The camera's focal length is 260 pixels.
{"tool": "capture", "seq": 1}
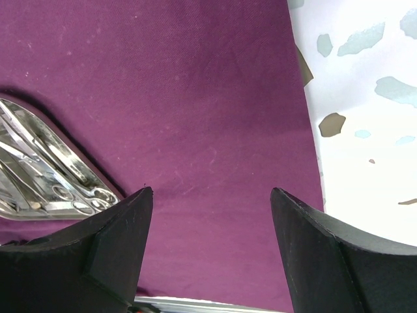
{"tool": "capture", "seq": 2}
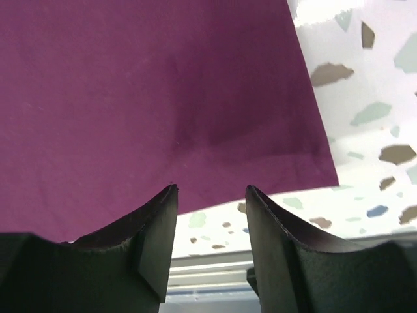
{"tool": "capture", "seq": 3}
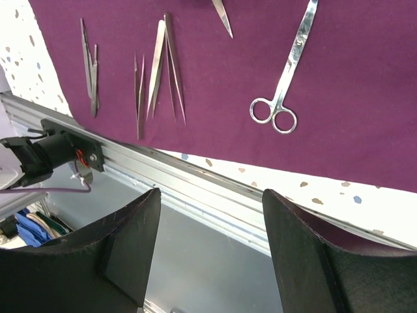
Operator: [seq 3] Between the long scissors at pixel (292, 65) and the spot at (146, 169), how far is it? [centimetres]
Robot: 29.8 cm.
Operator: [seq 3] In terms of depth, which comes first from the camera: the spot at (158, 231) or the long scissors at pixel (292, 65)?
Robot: The long scissors at pixel (292, 65).
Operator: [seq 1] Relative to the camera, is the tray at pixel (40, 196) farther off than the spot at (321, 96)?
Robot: Yes.
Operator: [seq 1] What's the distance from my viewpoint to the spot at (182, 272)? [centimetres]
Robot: 40.6 cm.
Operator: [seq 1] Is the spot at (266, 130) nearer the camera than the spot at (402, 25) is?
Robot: No.
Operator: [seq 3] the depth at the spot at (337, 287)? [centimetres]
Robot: 6.0 cm.
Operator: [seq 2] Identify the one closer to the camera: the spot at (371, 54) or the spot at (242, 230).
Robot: The spot at (371, 54).
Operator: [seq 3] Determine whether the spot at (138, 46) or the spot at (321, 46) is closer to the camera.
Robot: The spot at (321, 46).
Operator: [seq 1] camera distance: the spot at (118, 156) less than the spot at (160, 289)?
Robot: Yes.
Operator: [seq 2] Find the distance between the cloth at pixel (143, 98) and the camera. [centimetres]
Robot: 14.6 cm.
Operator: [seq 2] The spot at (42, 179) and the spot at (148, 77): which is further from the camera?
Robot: The spot at (42, 179).
